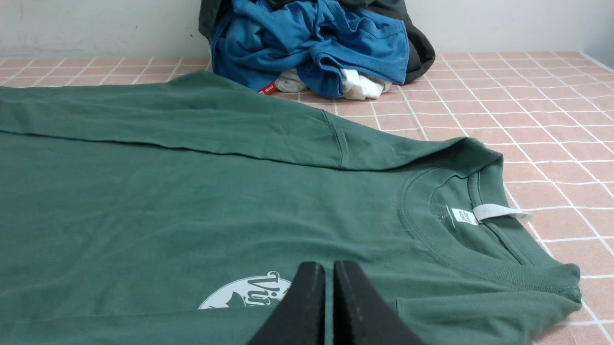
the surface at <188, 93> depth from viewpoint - 20.4 in.
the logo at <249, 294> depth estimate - 12.2 in.
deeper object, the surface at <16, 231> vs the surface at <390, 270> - The surface at <16, 231>.
